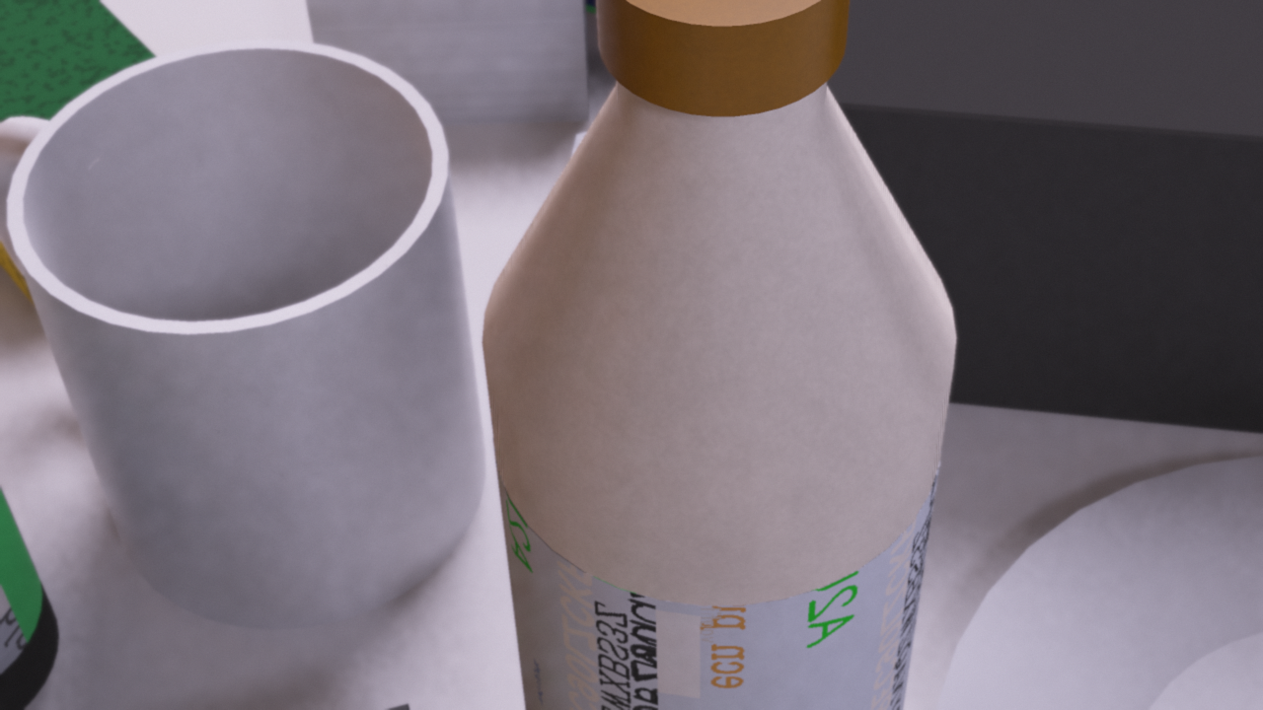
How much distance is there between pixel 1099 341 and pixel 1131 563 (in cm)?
5.3

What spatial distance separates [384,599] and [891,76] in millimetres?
156

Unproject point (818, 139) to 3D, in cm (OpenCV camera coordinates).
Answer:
(2.3, -2.6, 23.2)

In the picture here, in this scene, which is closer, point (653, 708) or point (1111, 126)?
point (653, 708)

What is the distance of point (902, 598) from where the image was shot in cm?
28.1

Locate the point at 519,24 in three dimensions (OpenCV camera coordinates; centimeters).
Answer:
(-2.9, -8.7, 49.7)

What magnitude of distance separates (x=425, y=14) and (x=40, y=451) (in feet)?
0.487

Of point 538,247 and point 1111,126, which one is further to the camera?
point 1111,126

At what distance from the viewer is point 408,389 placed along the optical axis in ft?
1.233

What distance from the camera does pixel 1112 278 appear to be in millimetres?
410

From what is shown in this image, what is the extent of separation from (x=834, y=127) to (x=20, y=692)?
0.789 ft

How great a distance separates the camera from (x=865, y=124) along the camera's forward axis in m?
0.390

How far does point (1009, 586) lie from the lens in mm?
395

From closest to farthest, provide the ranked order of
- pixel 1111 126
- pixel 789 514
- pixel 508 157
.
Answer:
1. pixel 789 514
2. pixel 1111 126
3. pixel 508 157

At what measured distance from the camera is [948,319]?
26.2cm

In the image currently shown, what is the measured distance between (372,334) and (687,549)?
12.5 cm

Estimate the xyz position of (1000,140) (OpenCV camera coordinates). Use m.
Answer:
(0.075, -0.044, 0.387)

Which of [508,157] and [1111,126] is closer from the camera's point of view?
[1111,126]

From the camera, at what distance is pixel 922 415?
9.91 inches

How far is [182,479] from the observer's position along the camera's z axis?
1.227 feet

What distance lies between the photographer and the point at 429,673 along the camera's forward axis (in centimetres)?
40.1

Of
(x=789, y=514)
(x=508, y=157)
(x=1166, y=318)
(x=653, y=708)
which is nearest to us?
(x=789, y=514)

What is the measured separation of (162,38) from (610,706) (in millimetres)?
330
